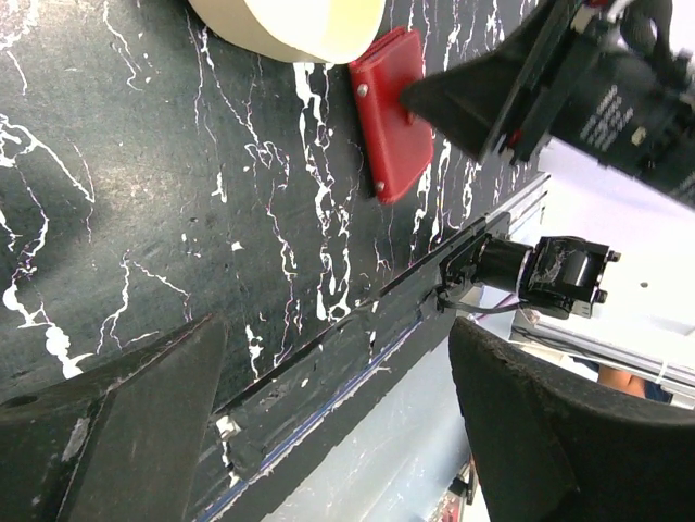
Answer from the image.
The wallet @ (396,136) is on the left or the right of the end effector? Right
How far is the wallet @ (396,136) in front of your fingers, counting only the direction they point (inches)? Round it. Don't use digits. Seven inches
